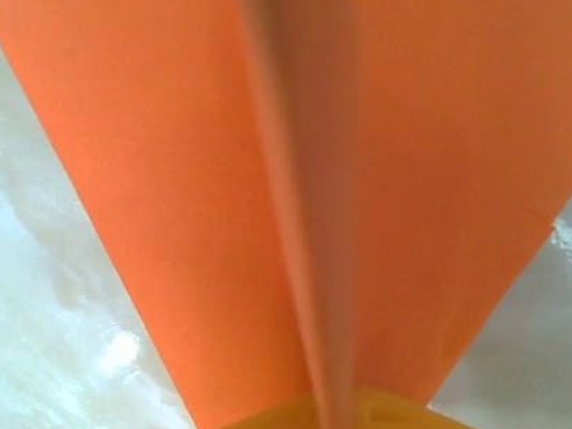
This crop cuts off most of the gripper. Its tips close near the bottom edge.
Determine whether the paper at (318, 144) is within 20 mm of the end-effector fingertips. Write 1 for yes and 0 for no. 0
